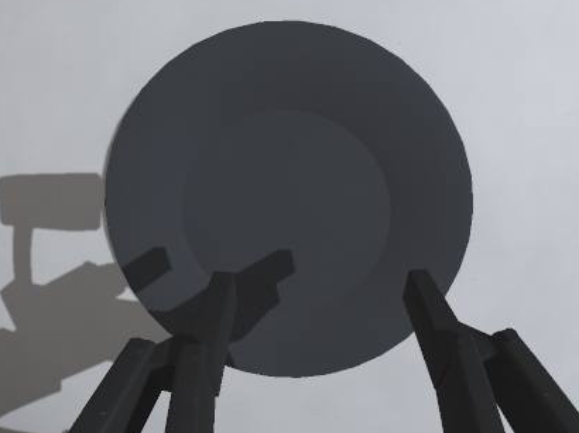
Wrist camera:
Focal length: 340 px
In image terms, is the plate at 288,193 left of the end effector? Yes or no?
Yes

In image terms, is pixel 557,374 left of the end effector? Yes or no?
No

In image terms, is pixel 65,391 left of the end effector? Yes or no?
Yes

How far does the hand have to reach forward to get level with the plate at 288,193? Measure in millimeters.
Approx. 63 millimeters

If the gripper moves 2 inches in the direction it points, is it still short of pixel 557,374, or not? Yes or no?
No

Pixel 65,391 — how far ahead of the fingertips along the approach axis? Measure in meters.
Approx. 0.036 meters

